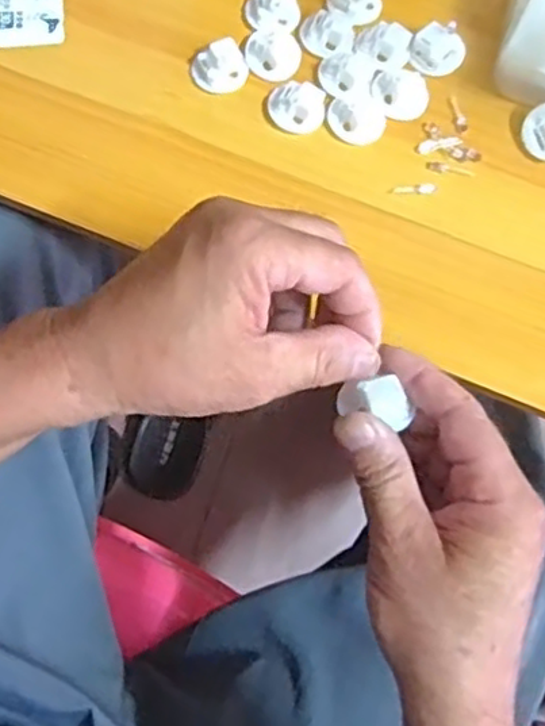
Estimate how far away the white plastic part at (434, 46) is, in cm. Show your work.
Endpoints: (408, 49), (466, 49)
Actual span ≈ 3.4 cm
Span in pixels = 466 − 408 = 58 px
Focal length ≈ 780 px
Distance = focal length × actual span ÷ span in pixels = 780 × 3.4 ÷ 58 = 45.7 cm
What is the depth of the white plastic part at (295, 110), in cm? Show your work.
Endpoints: (264, 107), (325, 107)
Actual span ≈ 3.5 cm
Span in pixels = 325 − 264 = 61 px
Distance = focal length × actual span ÷ span in pixels = 780 × 3.5 ÷ 61 = 44.8 cm
